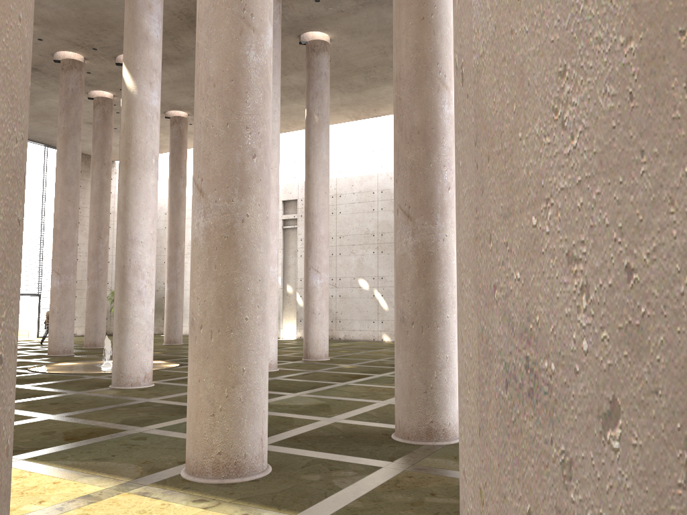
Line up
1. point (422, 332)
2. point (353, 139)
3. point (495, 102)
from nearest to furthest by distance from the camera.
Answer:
point (495, 102), point (422, 332), point (353, 139)

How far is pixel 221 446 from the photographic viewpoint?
5567 mm

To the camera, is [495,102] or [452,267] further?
[452,267]

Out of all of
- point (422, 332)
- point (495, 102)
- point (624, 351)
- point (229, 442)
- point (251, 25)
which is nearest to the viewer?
point (624, 351)

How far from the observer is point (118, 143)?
106 ft

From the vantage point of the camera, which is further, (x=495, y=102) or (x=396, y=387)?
(x=396, y=387)

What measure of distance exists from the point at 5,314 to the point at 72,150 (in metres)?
21.2

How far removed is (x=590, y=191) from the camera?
42.6 inches

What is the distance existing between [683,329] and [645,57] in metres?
0.48

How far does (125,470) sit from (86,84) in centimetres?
2159

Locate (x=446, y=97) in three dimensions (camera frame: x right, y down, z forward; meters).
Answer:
(1.31, -2.03, 7.55)

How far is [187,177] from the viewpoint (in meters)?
35.4

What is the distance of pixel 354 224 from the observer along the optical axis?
29.7 metres

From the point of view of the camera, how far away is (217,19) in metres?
5.93

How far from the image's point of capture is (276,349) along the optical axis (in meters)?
15.5

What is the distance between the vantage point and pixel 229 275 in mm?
5706

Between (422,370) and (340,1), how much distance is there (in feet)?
44.1

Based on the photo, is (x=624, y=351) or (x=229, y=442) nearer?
(x=624, y=351)

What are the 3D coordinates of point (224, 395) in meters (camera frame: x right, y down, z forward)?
(-1.12, 1.30, 5.61)

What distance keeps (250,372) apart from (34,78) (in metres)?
22.2

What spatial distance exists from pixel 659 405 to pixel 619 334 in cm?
13

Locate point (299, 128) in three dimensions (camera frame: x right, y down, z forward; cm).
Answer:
(-218, -641, 2952)

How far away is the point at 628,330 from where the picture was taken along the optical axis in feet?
3.39
